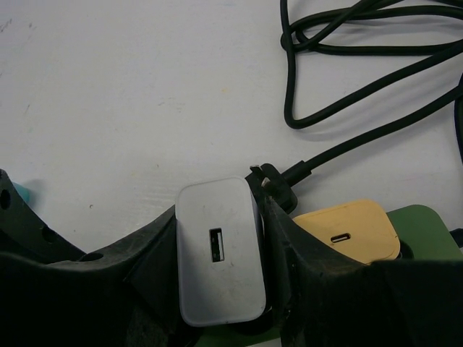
**Question:** With the gripper opened to 0.6 inches, will the white adapter fit between the fingers? Answer yes or no.
**Answer:** No.

**Question:** Depth of the white adapter from the viewer?
**Answer:** 4.2 inches.

**Question:** Estimate the actual length of the white adapter.
**Answer:** 2.2 inches.

